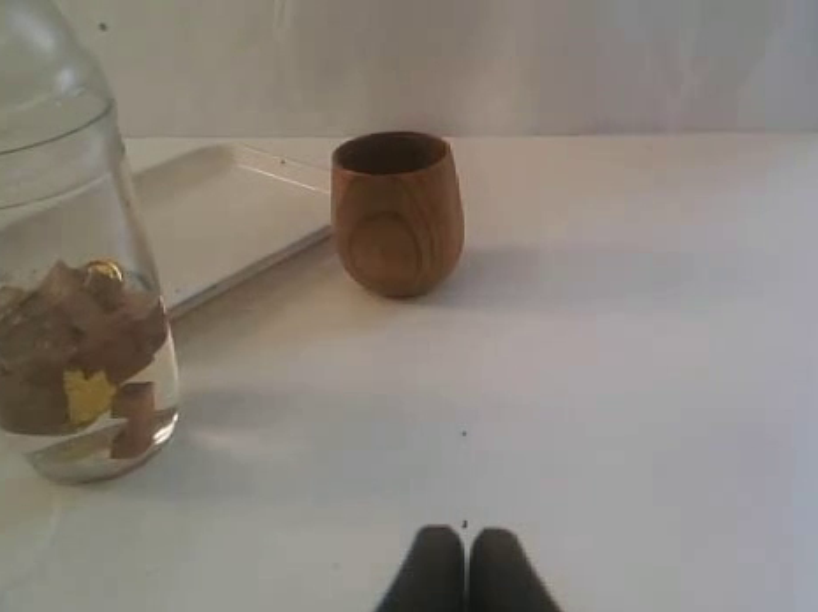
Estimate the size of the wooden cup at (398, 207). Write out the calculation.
Real size ≈ 10.2 cm
Endpoints: (398, 132), (398, 296)
Size in pixels = 296 − 132 = 164 px
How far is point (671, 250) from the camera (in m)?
0.559
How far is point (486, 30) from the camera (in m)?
0.697
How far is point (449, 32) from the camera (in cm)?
69.9
